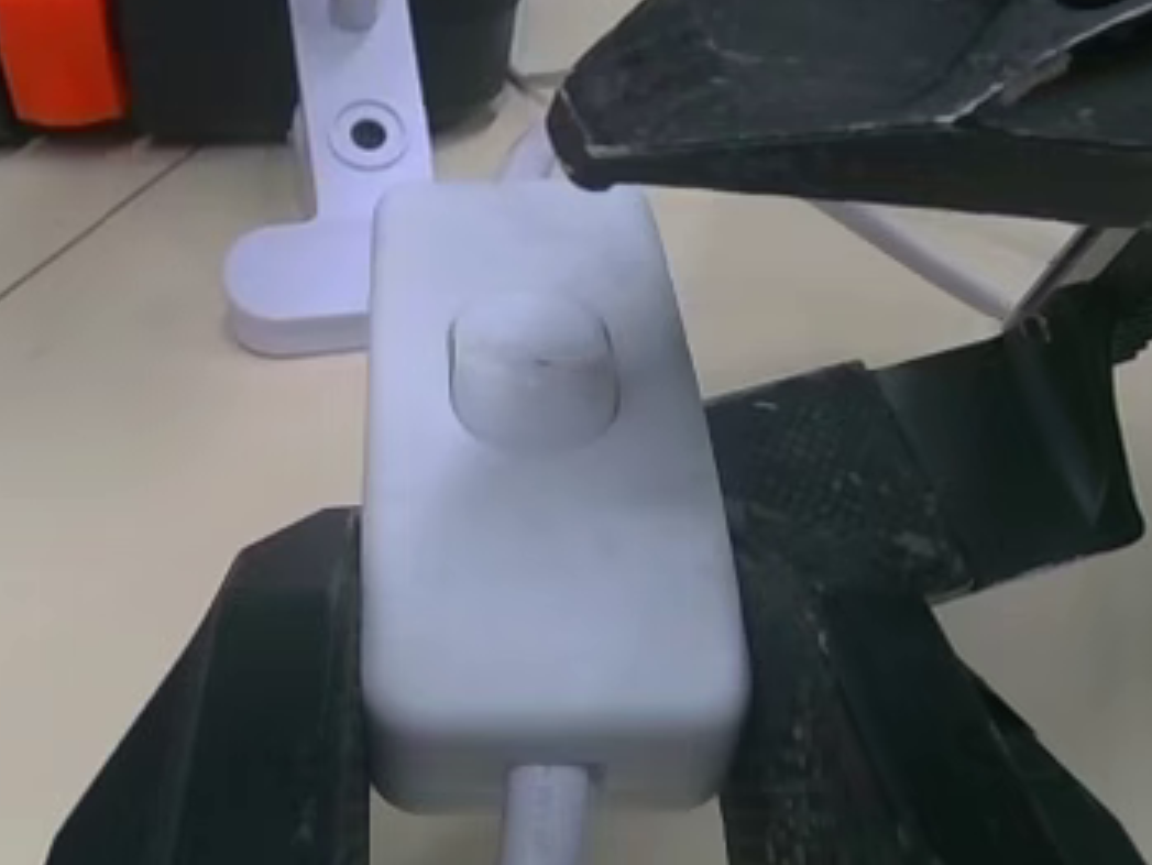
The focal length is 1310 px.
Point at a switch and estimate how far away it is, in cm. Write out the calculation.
Location: (549, 496)
Endpoints: (368, 495), (721, 495)
Apparent size = 721 - 368 = 353 px
Real size: about 2.3 cm
Distance = focal length * real size / apparent size = 1310 * 2.3 / 353 = 8.5 cm
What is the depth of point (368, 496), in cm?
8.7
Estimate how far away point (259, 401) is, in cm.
28.0
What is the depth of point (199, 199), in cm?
35.1
